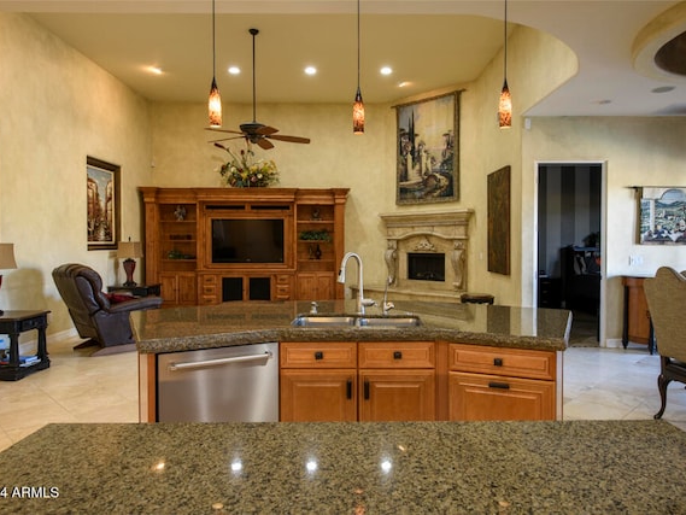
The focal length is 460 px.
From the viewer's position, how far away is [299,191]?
816 cm

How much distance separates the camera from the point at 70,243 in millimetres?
6283

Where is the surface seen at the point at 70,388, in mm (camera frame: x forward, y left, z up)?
(4214, 2456, -1187)

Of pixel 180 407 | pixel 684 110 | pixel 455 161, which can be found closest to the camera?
pixel 180 407

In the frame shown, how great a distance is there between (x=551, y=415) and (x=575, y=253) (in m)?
6.23

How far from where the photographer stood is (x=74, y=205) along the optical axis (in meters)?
6.34

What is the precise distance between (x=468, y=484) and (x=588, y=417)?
3.17 m

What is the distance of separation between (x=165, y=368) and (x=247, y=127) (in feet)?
10.3

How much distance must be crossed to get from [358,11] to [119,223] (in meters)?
5.80

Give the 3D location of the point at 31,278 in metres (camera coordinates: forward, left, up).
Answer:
(5.61, 3.72, -0.25)

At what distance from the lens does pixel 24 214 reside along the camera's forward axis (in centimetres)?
544

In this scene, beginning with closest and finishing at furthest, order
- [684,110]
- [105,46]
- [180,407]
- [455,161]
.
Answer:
[180,407] < [684,110] < [105,46] < [455,161]

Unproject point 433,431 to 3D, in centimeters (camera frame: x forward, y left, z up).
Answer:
(103, -21, -40)

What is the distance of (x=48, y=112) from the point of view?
5.84 metres

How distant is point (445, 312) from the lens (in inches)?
111

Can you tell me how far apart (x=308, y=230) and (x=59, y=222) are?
3973 millimetres

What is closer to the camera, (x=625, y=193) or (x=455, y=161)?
(x=625, y=193)

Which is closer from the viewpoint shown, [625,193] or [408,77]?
[625,193]

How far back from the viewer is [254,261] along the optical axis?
8.36m

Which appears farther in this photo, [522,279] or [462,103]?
[462,103]

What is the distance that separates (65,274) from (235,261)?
129 inches

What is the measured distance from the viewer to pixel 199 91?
315 inches

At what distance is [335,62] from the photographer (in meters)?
6.72
